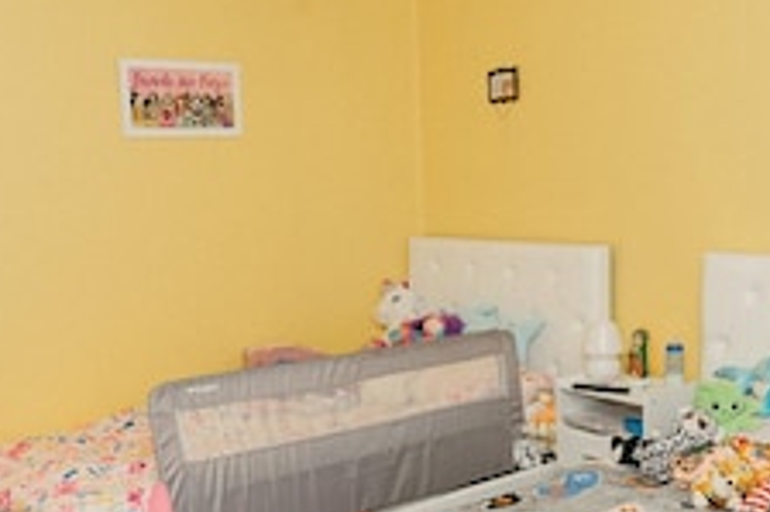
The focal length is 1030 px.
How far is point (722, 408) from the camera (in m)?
3.311
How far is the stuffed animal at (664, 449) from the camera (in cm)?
315.8
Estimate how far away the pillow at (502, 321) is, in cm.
428.5
